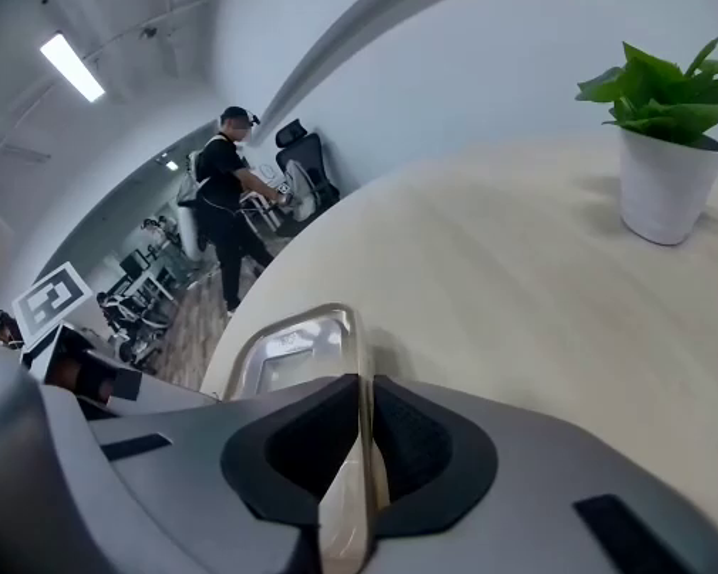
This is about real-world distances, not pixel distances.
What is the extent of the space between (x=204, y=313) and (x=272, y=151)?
2286 mm

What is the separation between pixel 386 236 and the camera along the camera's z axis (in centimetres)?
30.4

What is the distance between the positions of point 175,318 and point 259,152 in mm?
2847

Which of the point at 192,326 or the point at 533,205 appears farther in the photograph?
the point at 192,326

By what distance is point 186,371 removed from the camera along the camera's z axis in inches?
63.19

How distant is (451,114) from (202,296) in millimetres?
3364

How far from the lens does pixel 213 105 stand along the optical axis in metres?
2.27

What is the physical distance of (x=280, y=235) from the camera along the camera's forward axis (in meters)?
1.72

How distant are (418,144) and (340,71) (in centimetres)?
73.3

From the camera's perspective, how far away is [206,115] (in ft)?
7.50

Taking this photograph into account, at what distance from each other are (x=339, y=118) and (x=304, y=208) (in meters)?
0.74

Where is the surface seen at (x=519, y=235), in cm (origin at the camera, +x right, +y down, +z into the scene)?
(17.4, -5.4, 19.3)

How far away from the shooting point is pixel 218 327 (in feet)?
6.14

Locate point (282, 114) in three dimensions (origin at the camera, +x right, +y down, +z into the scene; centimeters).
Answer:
(-82.7, -176.2, 175.4)

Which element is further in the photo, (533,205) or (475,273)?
(533,205)

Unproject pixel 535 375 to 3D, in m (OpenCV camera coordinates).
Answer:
(0.111, 0.060, 0.109)

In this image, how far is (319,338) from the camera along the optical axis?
15.2cm

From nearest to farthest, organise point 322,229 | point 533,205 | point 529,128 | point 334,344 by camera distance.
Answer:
point 334,344
point 533,205
point 322,229
point 529,128

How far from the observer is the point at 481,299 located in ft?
0.55

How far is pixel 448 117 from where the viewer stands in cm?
79.5

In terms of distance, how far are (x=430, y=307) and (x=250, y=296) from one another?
0.965ft

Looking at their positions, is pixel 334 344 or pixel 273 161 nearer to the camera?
pixel 334 344

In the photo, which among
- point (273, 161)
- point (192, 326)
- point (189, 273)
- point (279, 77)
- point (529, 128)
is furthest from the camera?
point (189, 273)
